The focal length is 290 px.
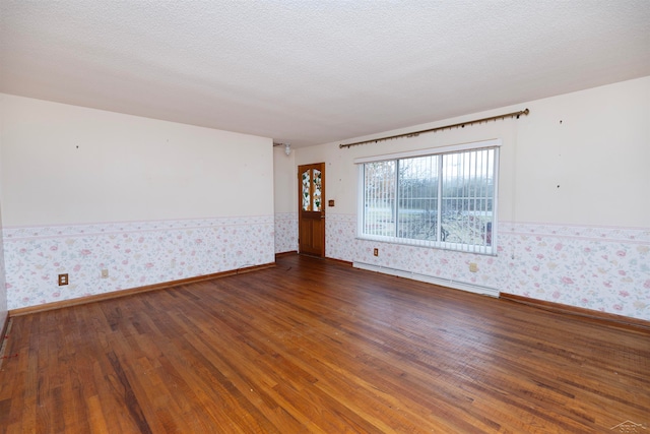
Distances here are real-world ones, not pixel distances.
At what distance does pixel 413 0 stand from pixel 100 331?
388cm

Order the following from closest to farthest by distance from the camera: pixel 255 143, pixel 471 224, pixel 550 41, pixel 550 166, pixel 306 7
pixel 306 7, pixel 550 41, pixel 550 166, pixel 471 224, pixel 255 143

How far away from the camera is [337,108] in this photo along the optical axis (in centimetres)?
369

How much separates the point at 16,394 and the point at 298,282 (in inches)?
123

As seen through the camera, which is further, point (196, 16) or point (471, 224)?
point (471, 224)

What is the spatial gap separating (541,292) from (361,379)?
9.14 feet

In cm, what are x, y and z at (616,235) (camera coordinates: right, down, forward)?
(308, 19, 307)

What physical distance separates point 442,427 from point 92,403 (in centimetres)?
220

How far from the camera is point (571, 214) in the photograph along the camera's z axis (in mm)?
3330

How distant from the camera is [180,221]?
4531mm

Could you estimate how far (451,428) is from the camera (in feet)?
5.49

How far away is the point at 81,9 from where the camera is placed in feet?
5.85

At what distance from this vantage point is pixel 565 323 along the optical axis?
3066 millimetres

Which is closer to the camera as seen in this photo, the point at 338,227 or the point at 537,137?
the point at 537,137

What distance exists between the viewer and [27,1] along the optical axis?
1703 mm

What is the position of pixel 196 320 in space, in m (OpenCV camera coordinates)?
(-1.40, 1.13, 3.17)

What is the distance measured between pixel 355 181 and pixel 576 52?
3.60 metres

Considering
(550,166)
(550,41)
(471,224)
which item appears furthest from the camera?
(471,224)

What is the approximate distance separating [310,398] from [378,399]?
45 cm

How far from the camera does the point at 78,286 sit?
3680 millimetres

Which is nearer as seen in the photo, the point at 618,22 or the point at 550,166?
the point at 618,22

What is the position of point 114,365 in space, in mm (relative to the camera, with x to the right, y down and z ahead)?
(-1685, 1186, 2326)

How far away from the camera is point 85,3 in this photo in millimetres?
1729
